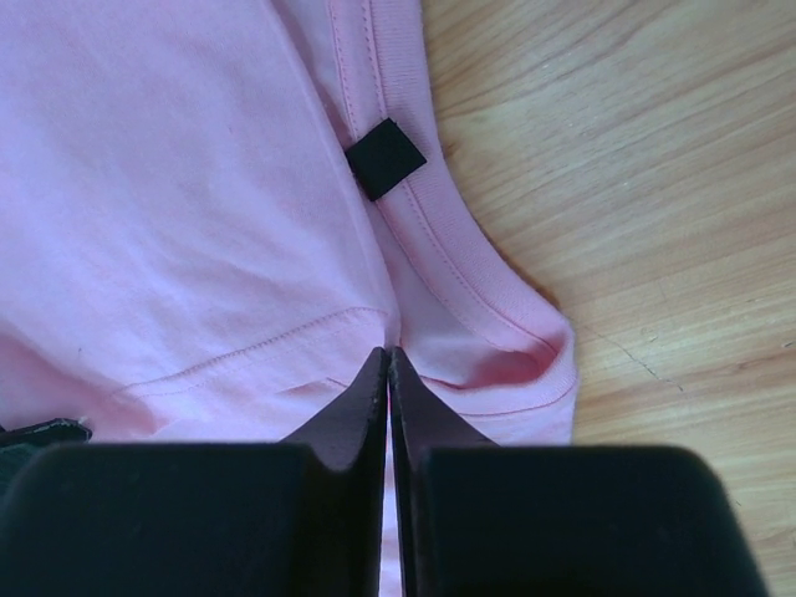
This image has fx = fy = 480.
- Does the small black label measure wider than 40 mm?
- no
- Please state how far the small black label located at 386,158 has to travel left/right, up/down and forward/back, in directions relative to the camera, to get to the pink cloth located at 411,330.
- right: 8 mm / down: 49 mm / forward: 30 mm
